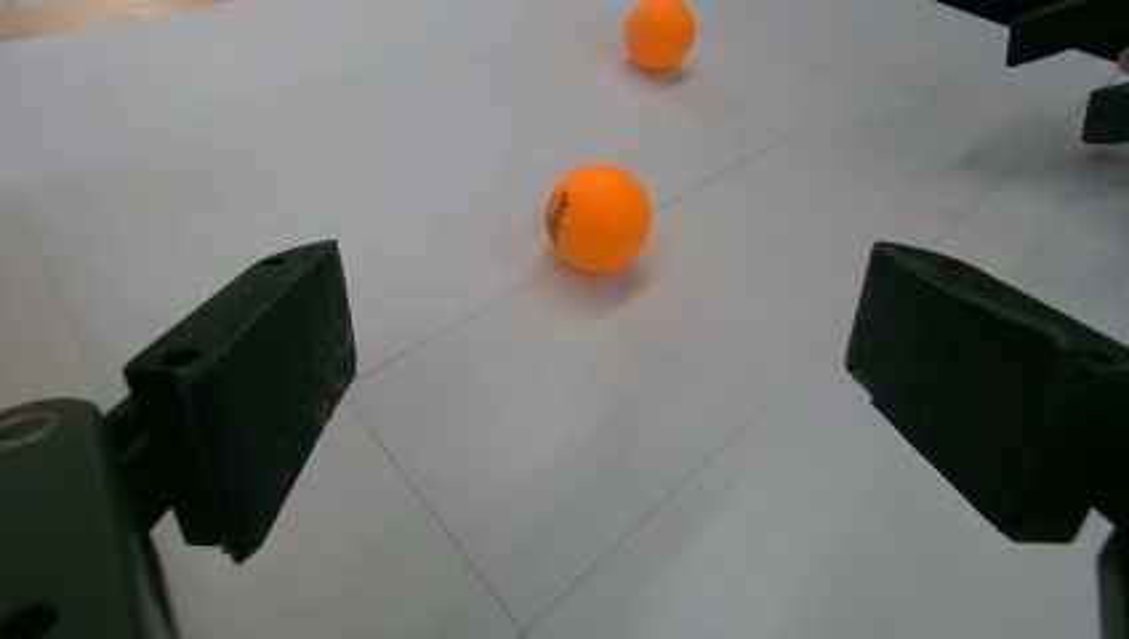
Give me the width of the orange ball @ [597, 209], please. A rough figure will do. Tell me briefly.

It measures about 4 cm.

